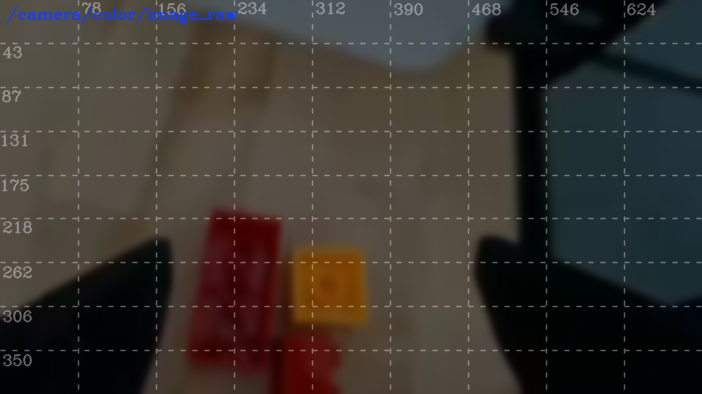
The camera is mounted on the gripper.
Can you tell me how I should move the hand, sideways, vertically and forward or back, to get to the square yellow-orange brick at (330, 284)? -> right by 9 mm, down by 57 mm, forward by 81 mm
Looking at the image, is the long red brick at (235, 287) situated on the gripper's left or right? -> left
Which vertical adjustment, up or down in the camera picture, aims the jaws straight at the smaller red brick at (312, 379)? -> down
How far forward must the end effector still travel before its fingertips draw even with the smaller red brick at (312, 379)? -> approximately 49 mm
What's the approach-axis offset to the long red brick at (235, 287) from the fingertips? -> approximately 74 mm
